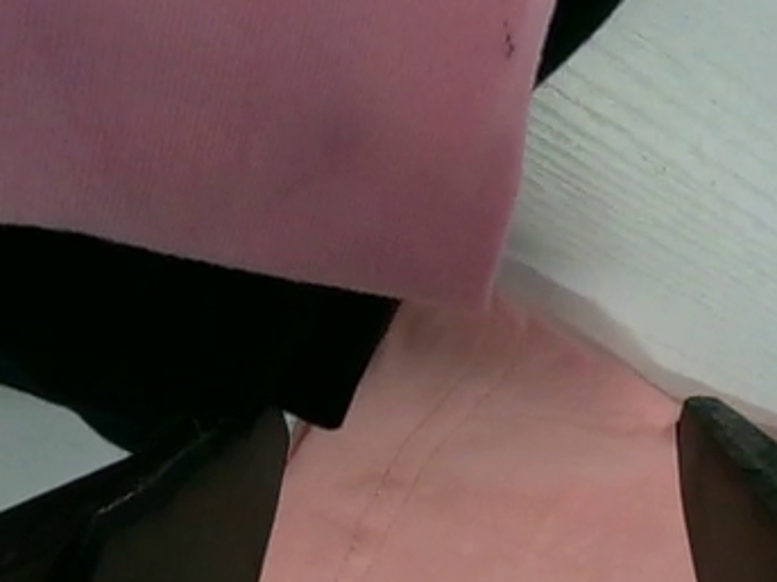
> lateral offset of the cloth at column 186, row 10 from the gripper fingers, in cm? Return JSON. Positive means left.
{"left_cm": 2.8}
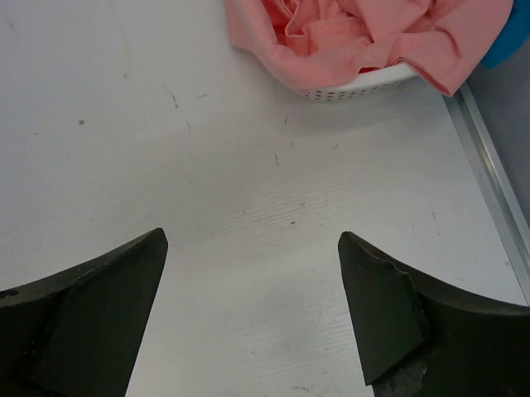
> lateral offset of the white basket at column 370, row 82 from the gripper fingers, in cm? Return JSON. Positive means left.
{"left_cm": -9.0}
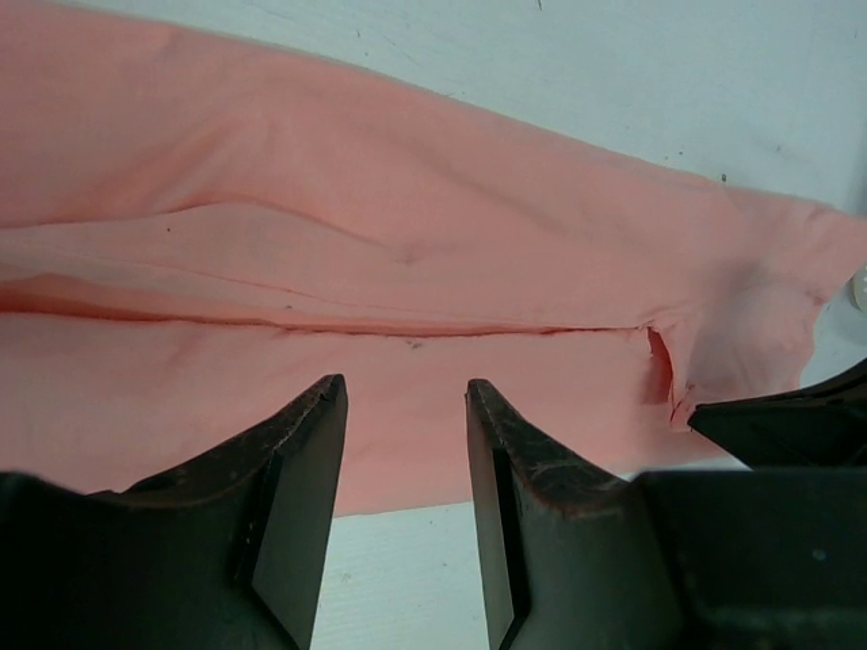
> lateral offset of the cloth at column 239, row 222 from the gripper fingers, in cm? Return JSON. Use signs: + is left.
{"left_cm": 7.4}
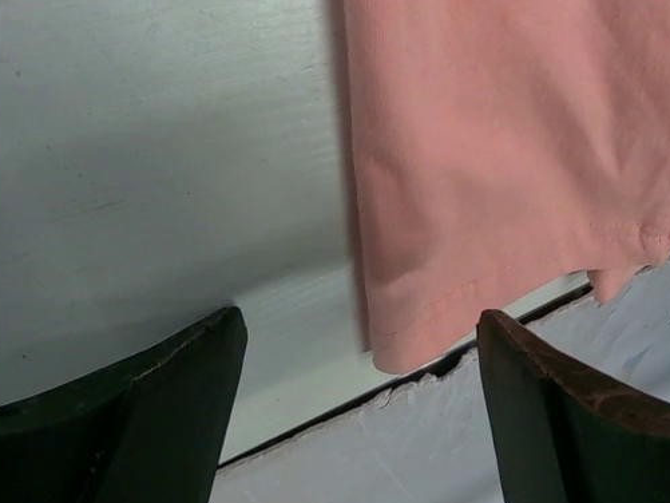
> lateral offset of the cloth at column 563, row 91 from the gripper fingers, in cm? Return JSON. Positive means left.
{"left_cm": -6.1}
